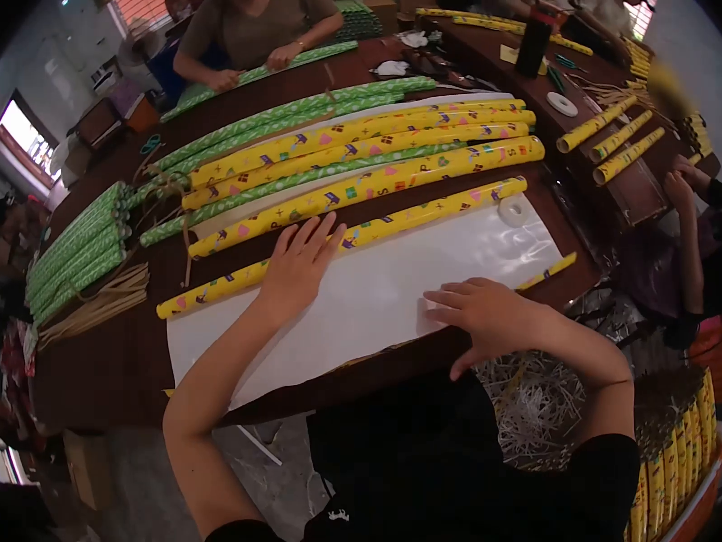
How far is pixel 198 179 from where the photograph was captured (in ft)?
1.34

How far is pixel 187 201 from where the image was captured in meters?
0.44

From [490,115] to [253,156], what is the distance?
0.45 metres

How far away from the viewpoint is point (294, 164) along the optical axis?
1.466 ft

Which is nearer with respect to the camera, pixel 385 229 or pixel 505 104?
pixel 385 229

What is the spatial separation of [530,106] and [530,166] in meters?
0.15

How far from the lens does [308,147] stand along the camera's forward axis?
42.9 centimetres

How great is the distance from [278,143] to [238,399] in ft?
1.33

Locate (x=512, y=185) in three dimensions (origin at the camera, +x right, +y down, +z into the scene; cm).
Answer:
(26.6, -15.0, 41.9)

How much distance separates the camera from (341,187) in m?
0.43

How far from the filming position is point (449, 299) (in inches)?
13.00

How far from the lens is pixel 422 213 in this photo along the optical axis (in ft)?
1.36

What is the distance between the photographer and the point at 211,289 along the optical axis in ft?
1.31

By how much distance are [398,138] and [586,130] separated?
1.327 ft

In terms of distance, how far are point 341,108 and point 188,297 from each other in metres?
0.47

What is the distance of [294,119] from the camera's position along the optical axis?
0.52 metres

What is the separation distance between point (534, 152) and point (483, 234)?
22.6 cm

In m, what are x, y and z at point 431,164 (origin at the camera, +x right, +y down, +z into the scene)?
(0.117, -0.177, 0.427)

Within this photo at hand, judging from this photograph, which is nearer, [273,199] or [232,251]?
[273,199]

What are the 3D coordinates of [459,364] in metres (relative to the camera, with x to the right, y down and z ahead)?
(0.117, 0.111, 0.302)
